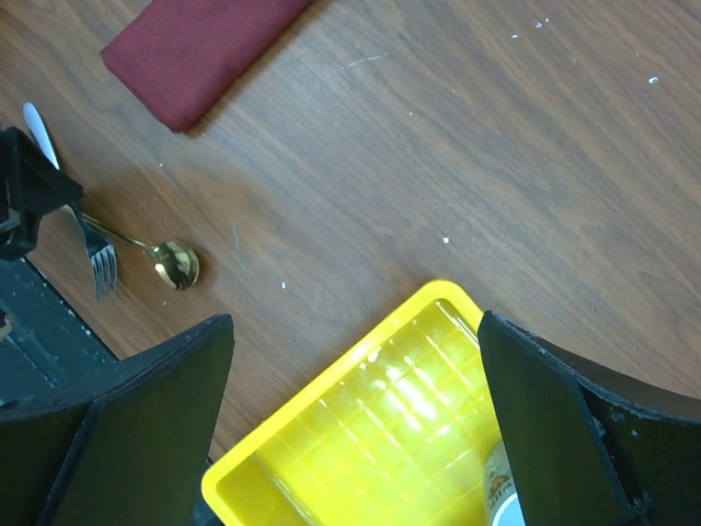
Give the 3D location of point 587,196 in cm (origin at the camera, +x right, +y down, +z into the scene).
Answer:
(17.7, -5.7, 33.2)

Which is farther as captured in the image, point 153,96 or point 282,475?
point 282,475

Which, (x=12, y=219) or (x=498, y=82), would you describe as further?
(x=498, y=82)

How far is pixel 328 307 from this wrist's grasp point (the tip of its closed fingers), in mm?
215

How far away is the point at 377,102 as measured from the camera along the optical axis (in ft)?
1.14

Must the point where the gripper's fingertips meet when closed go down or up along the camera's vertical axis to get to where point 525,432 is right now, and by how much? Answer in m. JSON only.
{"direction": "down", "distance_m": 0.024}

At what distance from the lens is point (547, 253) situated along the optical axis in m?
0.34

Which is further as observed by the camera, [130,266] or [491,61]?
[130,266]

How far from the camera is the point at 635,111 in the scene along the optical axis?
324 mm

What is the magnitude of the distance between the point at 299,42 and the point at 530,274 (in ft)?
0.87

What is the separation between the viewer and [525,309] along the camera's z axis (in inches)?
13.49

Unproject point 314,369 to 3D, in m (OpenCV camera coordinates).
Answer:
(-0.038, 0.085, 0.367)

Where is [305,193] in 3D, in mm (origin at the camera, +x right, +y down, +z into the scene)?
(-45, -64, 359)

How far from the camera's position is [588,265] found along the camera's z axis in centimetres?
33.5

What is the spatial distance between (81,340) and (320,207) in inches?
9.99

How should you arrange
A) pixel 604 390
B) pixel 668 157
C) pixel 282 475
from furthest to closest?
1. pixel 282 475
2. pixel 668 157
3. pixel 604 390

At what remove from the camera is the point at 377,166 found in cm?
35.1

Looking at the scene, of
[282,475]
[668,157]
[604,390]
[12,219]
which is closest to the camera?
[604,390]

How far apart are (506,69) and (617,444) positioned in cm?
33.0

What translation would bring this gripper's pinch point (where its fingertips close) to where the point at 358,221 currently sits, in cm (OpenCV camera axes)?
(0.1, -5.7, 20.6)

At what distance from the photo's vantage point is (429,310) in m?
0.35

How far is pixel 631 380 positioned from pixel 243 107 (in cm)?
35.2

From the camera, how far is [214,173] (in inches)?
14.50

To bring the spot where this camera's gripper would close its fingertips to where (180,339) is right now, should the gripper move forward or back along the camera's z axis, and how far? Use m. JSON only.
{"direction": "back", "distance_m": 0.034}

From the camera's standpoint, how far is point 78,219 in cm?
38.3

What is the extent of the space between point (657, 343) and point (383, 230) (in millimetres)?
231

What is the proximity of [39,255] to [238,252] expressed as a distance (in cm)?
19.3
